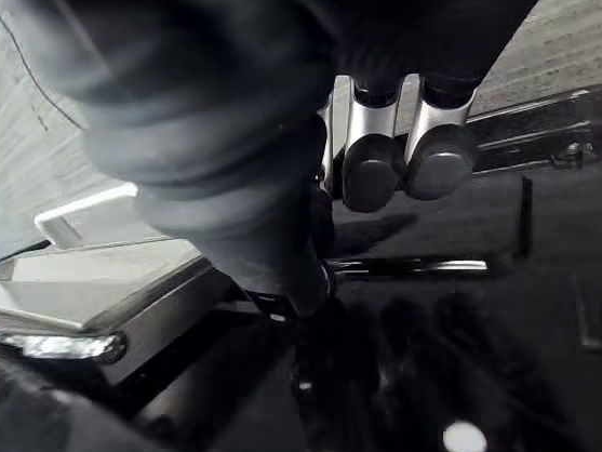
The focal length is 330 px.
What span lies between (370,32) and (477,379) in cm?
13.5

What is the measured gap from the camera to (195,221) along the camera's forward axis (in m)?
0.064

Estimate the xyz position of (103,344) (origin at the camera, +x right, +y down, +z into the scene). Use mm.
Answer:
(-115, 69, 185)

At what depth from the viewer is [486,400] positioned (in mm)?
119

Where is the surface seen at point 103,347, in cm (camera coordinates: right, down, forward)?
(-11.6, 7.1, 18.6)

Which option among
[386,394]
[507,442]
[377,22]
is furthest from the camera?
[386,394]

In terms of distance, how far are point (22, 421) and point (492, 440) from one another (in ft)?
0.642

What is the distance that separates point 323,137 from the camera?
2.87 inches

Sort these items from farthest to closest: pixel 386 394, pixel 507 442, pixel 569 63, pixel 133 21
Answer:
pixel 569 63 → pixel 386 394 → pixel 507 442 → pixel 133 21

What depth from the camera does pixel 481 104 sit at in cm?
48.9

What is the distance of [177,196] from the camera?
61 millimetres

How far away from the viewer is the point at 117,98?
50 mm

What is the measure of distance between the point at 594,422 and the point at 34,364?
260 millimetres

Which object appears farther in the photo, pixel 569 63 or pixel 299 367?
pixel 569 63

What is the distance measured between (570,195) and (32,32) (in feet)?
0.890

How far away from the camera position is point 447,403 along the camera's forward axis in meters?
0.126

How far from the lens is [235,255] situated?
0.074m

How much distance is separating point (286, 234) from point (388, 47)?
0.159 feet

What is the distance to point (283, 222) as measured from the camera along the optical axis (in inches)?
2.79

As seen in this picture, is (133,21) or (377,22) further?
(377,22)

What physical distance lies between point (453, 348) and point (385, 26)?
147 mm

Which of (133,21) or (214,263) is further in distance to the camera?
(214,263)

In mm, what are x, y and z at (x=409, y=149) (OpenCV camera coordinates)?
(39, -27, 119)
